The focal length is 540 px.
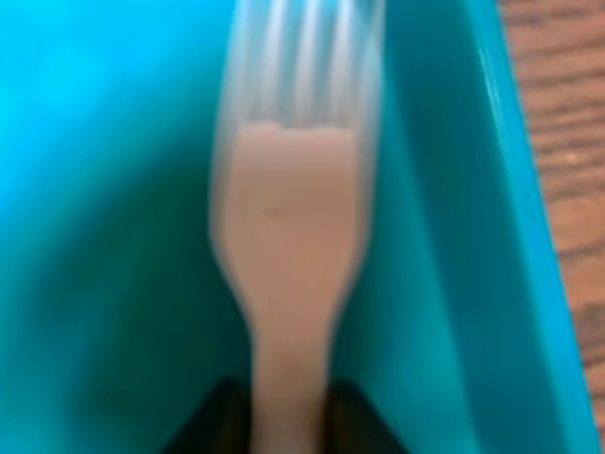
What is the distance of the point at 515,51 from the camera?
0.317 ft

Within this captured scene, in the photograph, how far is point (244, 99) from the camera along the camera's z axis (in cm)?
9.4

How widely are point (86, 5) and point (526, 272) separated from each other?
87 millimetres

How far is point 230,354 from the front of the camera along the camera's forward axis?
99 mm

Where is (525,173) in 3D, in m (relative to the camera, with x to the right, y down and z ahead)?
(0.034, -0.008, 0.081)

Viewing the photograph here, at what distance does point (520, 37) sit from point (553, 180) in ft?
0.09

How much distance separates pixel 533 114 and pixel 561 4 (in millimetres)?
20

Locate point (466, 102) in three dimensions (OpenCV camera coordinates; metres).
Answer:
(0.026, -0.020, 0.084)

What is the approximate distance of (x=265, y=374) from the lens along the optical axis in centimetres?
8.7

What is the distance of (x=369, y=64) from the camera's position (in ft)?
0.31

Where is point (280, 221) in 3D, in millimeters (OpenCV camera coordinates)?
(-4, -1, 90)

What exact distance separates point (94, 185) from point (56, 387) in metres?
0.04

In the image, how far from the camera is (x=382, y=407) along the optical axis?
0.329ft

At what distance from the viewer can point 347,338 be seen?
9.9 centimetres

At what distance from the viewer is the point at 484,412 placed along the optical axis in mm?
98

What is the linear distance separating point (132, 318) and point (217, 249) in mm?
21

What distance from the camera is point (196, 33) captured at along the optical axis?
0.09 meters
